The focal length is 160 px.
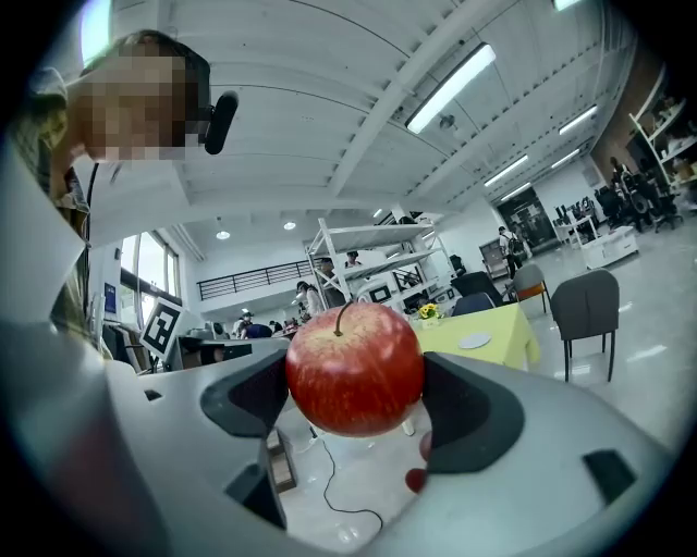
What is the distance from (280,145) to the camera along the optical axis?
1484mm

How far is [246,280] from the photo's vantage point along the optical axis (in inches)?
248.89

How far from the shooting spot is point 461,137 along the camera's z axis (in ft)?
6.518

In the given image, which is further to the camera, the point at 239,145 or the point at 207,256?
the point at 207,256

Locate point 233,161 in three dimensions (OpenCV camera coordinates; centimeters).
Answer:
(-136.7, -126.4, 140.5)

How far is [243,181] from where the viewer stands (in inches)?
67.95

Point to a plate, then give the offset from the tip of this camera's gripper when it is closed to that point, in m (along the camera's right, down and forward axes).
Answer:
(475, 339), offset (0.577, 0.265, 0.533)

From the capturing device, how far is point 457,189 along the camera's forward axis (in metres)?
3.932

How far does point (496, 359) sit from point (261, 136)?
242.8 cm

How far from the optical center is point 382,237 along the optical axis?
91.83 inches

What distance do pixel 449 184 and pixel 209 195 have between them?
4816 millimetres

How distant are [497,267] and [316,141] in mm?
6222

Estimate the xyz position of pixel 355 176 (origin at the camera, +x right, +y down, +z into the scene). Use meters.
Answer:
(0.024, -1.562, 2.454)

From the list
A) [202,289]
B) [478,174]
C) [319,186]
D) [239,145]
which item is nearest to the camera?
[239,145]

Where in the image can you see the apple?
(354,370)

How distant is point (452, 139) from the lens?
6.667 ft

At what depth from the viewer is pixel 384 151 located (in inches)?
81.67

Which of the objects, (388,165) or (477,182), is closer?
(388,165)

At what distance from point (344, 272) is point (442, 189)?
390.2 cm
